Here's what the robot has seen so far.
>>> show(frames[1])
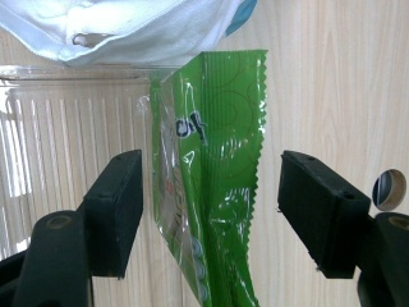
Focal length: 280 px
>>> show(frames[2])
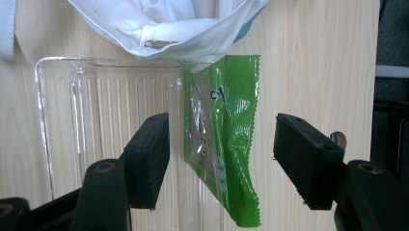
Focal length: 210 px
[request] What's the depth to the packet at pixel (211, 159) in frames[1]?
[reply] 10.1 cm
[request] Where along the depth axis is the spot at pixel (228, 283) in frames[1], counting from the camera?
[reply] 10.3 cm
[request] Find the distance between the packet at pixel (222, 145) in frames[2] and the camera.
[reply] 14.4 cm
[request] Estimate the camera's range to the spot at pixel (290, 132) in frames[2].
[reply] 8.9 cm
